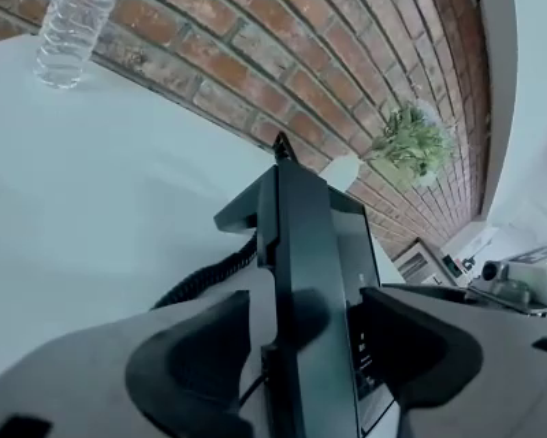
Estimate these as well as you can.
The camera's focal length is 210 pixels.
<question>Estimate the distance between the camera and point x=223, y=104. Answer in inches.</question>
<answer>roughly 13.5 inches</answer>
<question>Camera distance of point x=441, y=65? Answer in inches.</question>
<answer>roughly 14.0 inches</answer>
<question>is point x=458, y=219 nearer to camera compared to point x=193, y=75
Yes or no?</question>
<answer>no</answer>
<question>Quick one: depth of point x=464, y=30? Answer in inches.</question>
<answer>roughly 10.8 inches</answer>
<question>How far from the camera would you say point x=395, y=123 is? Answer in inches.</question>
<answer>roughly 12.4 inches</answer>
<question>Point x=390, y=8 — depth? Answer in inches.</question>
<answer>roughly 9.6 inches</answer>
